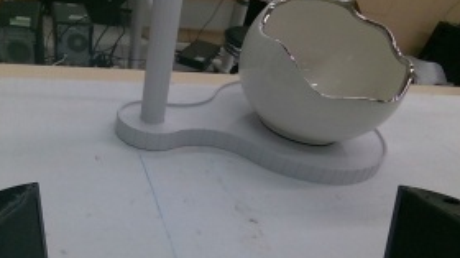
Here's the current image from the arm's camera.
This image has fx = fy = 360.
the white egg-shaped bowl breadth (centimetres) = 12.7
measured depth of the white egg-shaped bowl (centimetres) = 33.6
